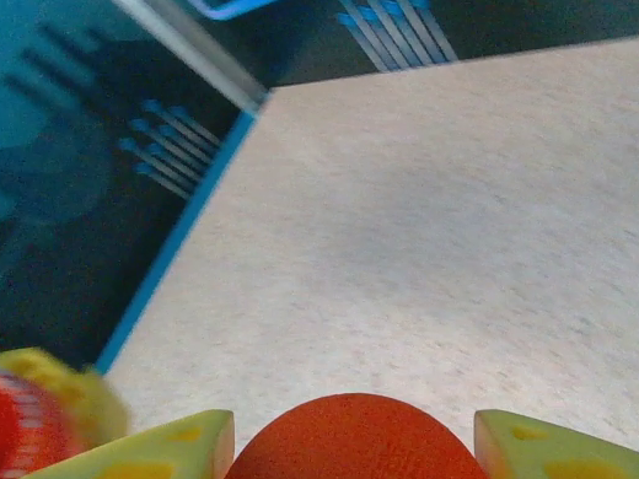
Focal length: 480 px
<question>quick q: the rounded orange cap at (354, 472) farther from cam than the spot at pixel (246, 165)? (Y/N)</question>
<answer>N</answer>
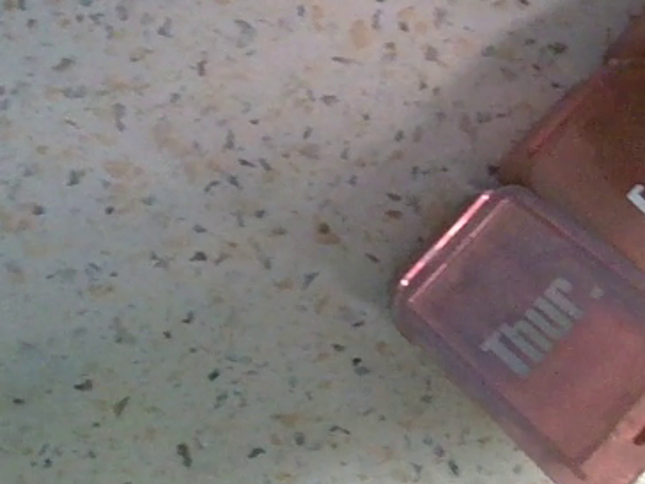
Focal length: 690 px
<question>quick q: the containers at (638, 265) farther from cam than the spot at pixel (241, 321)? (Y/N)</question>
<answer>N</answer>
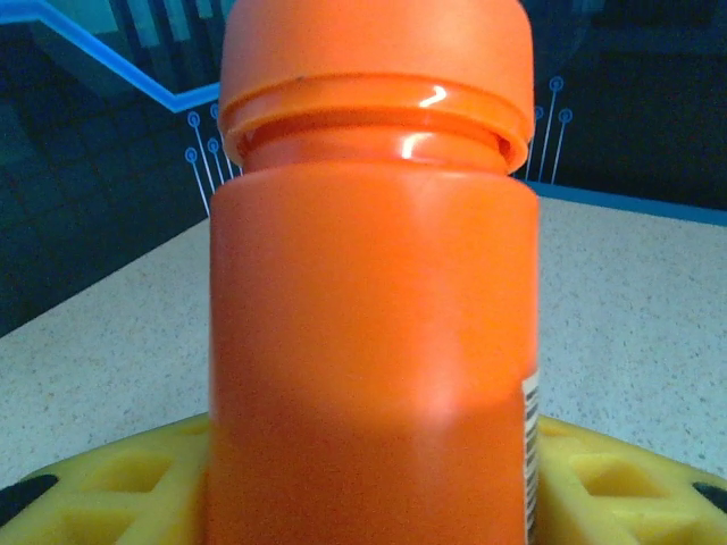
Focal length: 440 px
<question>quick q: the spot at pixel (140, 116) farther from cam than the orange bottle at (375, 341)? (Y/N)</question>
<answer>Y</answer>
